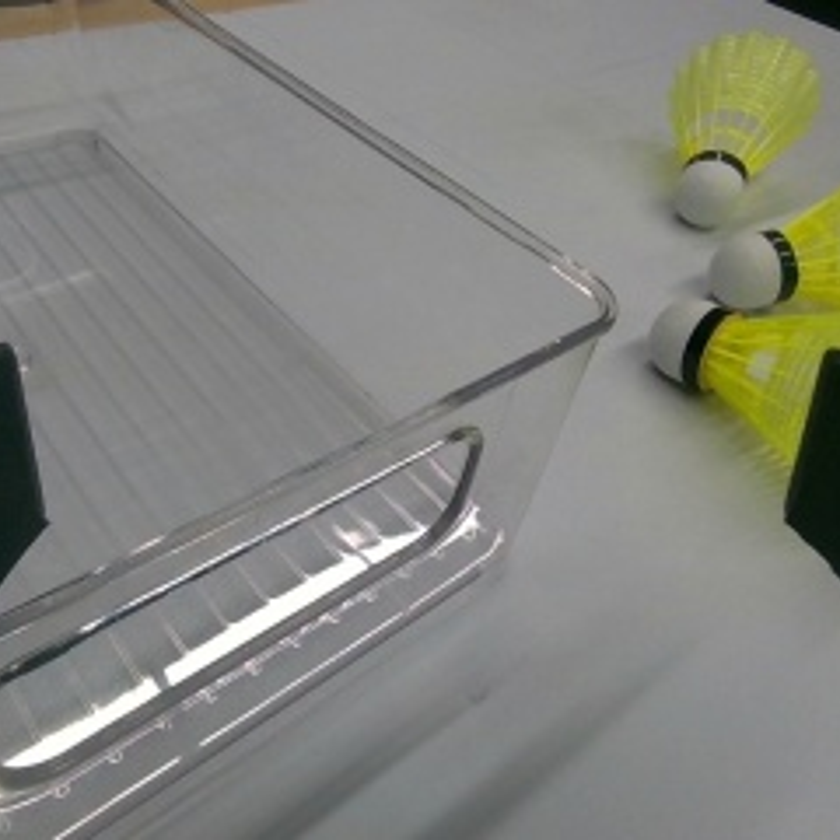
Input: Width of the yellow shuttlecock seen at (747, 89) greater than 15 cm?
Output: no
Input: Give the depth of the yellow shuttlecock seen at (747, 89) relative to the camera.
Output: 0.315 m
